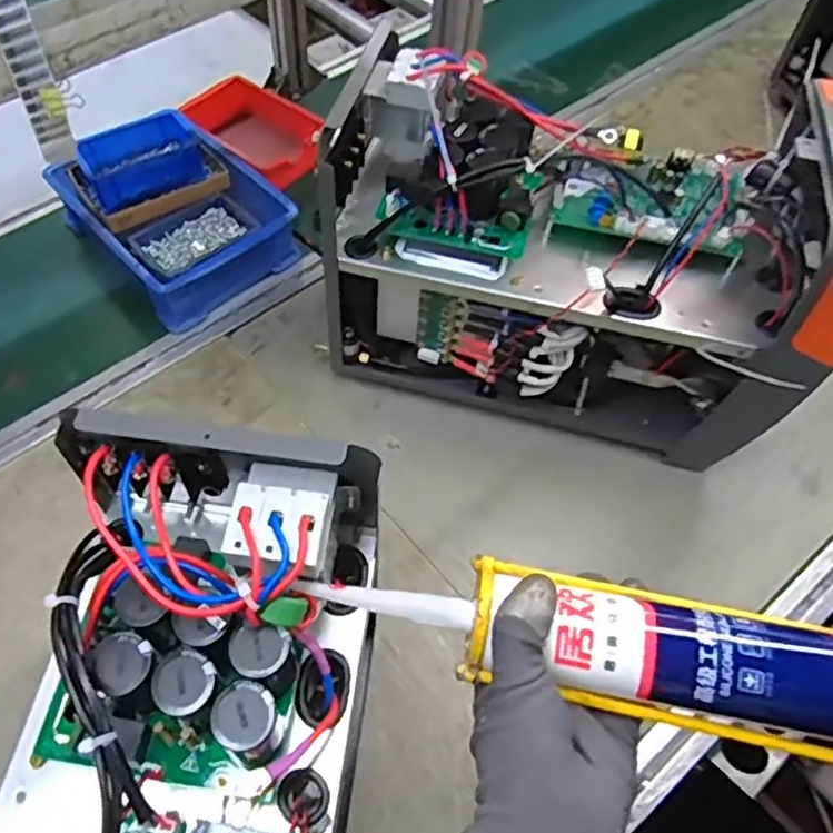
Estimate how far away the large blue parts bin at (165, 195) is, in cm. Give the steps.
Edges: (103, 131), (251, 288)
Real span ≈ 27.6 cm
Span in pixels = sqrt((251 - 103)^2 + (288 - 131)^2) = 216 px
Focal length ≈ 710 px
Distance from the camera = focal length * real span / span in pixels = 710 * 27.6 / 216 = 90.7 cm
